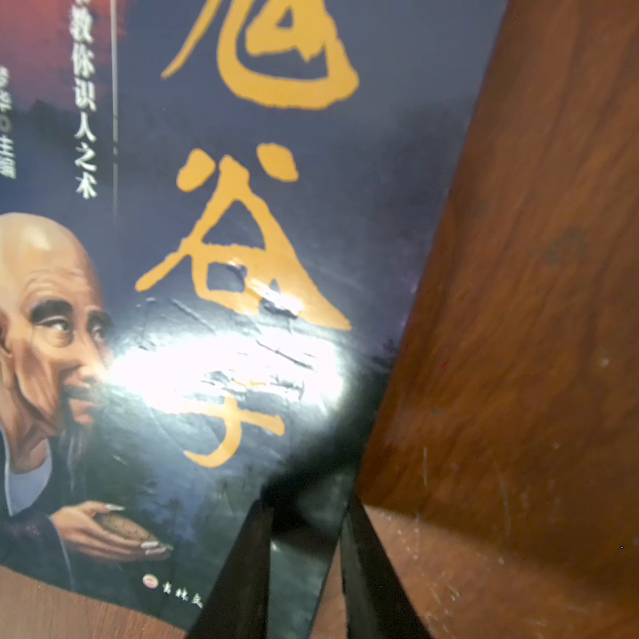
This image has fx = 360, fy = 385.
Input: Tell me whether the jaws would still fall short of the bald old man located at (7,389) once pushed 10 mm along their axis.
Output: Yes.
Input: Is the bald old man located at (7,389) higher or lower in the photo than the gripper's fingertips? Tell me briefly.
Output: The bald old man located at (7,389) is higher in the photo.
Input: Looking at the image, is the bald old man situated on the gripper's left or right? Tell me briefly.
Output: Left, as far as I can tell.
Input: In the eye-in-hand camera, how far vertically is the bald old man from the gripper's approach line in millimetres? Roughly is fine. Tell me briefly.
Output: Should be 19 mm up.
